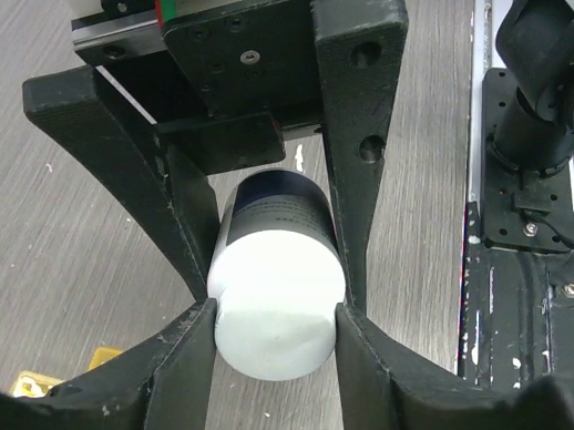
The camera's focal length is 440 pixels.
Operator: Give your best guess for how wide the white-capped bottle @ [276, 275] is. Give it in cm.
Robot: About 4.7cm.
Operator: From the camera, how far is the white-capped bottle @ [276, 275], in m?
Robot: About 0.133m.
